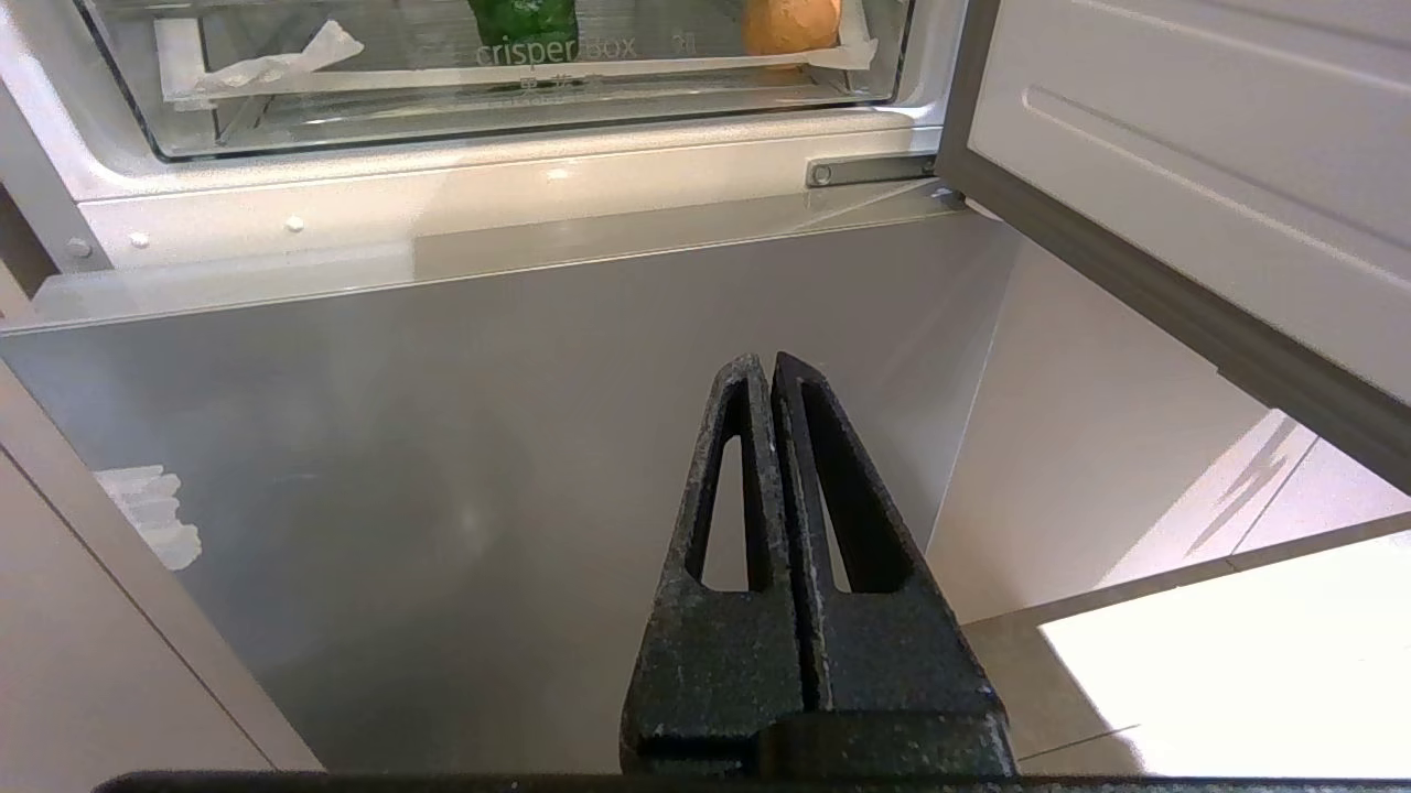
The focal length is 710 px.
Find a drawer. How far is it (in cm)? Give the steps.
Position in the image: (497, 106)
Endpoints: (118, 80), (901, 80)
Span in pixels = 901 - 118 = 783 px
Real span ≈ 44.8 cm
Distance = focal length × real span / span in pixels = 710 × 44.8 / 783 = 40.6 cm
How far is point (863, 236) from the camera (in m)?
0.449
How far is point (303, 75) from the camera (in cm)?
38.3
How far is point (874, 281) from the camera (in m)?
0.473
